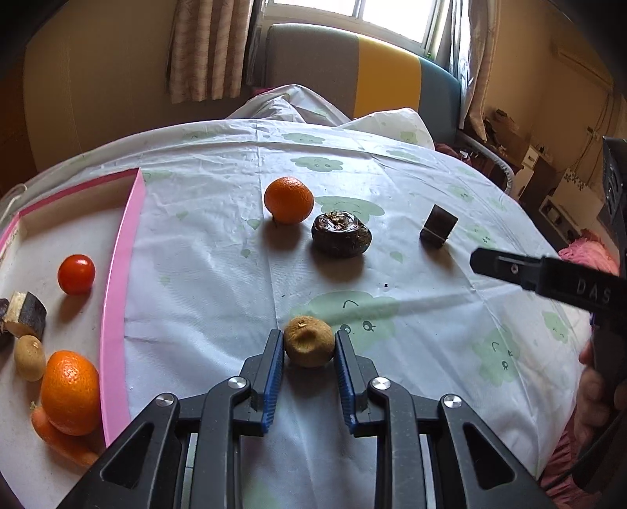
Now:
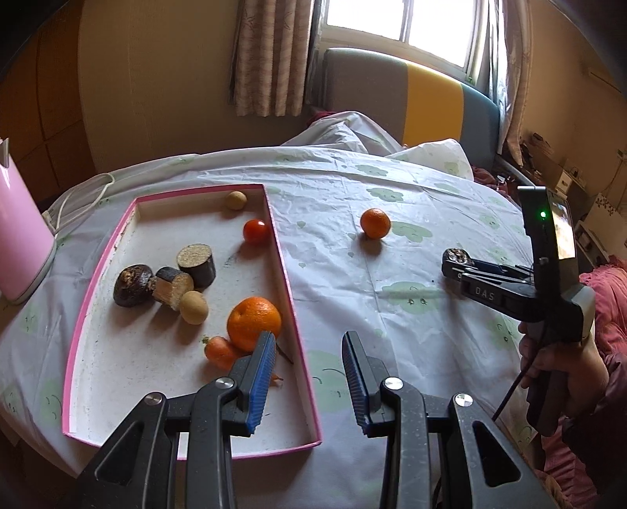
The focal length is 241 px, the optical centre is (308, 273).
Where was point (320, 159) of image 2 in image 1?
[237, 132]
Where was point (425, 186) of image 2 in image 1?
[375, 153]
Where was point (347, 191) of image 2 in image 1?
[262, 164]
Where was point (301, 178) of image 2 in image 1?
[205, 155]
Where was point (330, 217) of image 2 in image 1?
[228, 199]
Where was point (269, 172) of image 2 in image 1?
[168, 153]
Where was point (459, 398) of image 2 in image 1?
on the gripper
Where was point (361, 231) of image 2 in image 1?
[268, 214]
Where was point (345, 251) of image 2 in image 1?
[237, 249]
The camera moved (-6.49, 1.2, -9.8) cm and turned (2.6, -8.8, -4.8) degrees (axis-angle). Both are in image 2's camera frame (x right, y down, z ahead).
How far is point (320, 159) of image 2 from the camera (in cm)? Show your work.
In image 1: (237, 132)
Lens distortion: too large to triangulate
Depth by eye ~ 43.4 cm
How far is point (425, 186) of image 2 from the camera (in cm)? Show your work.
In image 1: (375, 153)
Lens distortion: too large to triangulate
Depth by eye ~ 42.3 cm
